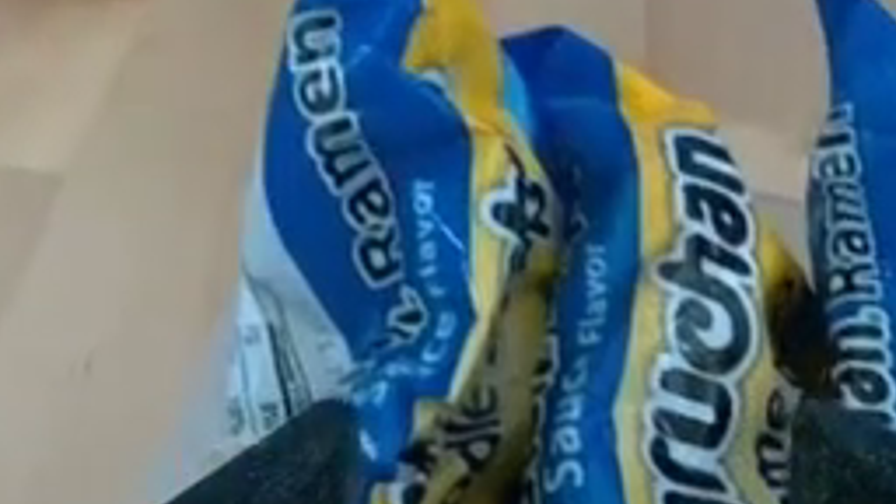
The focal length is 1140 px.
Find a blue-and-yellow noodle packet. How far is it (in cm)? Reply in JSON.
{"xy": [404, 204], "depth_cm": 14.0}
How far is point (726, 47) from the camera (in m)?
0.333
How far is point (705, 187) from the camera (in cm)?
15.9
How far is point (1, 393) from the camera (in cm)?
23.1
